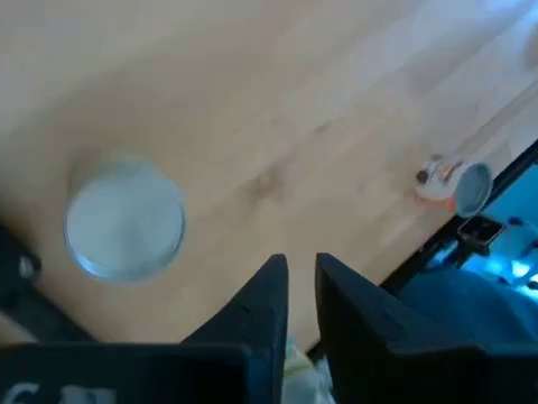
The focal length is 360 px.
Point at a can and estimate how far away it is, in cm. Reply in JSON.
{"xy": [453, 178], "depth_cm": 40.3}
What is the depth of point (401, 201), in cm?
44.9
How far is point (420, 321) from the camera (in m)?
0.07
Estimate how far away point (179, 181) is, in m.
0.32
